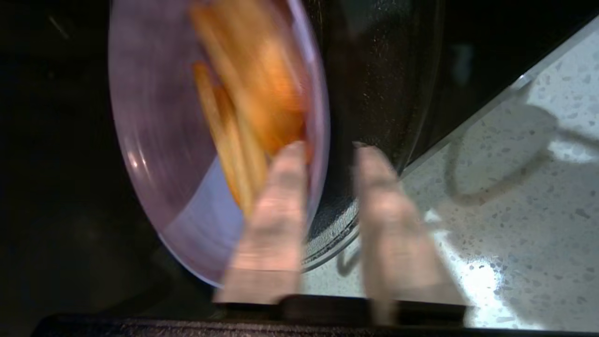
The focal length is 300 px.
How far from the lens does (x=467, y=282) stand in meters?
0.176

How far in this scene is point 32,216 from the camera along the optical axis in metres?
0.245

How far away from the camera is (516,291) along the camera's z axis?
0.522 feet

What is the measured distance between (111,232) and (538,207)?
1.035 ft

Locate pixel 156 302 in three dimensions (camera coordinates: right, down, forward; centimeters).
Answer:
(-12.7, 11.6, 26.4)

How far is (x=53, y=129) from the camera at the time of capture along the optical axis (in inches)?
11.27

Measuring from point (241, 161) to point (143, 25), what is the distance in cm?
10.6

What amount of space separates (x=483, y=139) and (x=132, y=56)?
0.207 metres

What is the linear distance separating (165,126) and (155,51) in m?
0.047

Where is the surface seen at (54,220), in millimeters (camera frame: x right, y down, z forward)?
(-208, 43, 253)

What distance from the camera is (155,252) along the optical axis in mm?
281

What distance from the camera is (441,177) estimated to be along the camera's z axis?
0.174 metres

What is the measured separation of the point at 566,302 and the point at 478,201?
6.0 cm

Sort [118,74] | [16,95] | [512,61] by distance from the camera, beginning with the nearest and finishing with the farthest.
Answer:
[512,61] → [118,74] → [16,95]

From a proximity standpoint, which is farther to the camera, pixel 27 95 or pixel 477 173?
pixel 27 95

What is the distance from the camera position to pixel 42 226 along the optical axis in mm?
247

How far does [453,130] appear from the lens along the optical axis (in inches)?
6.43

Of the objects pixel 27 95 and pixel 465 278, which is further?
pixel 27 95

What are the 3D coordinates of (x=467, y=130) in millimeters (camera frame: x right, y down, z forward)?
(89, -21, 161)

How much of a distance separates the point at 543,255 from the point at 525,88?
0.082 meters

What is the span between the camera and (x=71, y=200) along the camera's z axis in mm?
267

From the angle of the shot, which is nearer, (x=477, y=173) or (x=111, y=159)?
(x=477, y=173)

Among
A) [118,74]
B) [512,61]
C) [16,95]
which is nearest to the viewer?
[512,61]
